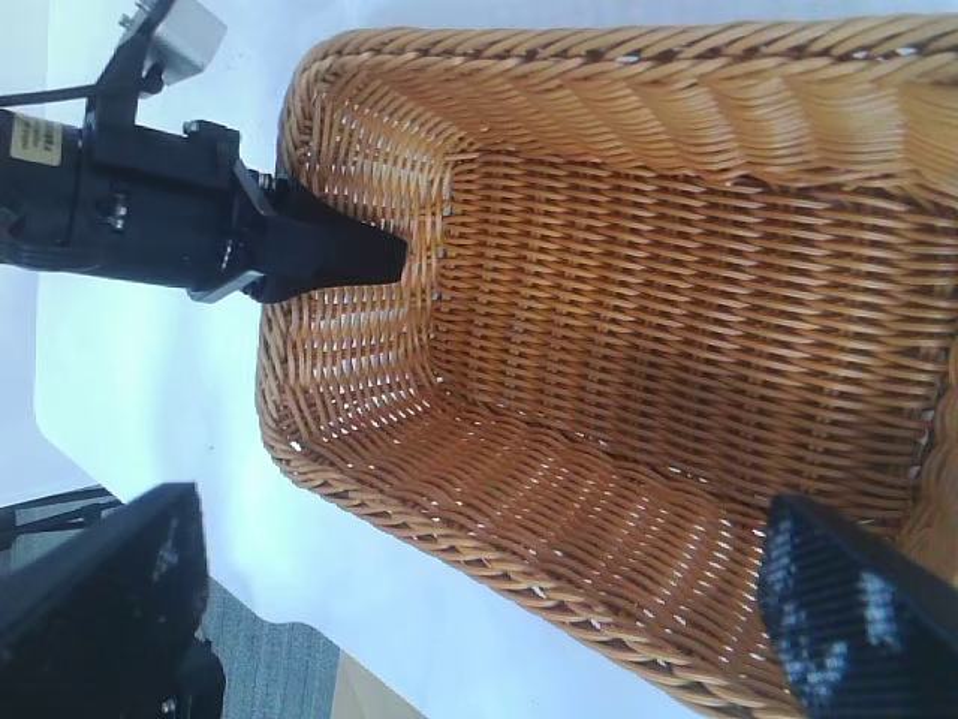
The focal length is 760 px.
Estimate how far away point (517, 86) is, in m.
0.263
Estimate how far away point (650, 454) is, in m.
0.315
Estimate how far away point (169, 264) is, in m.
0.288
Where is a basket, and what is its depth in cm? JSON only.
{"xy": [629, 300], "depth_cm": 31.4}
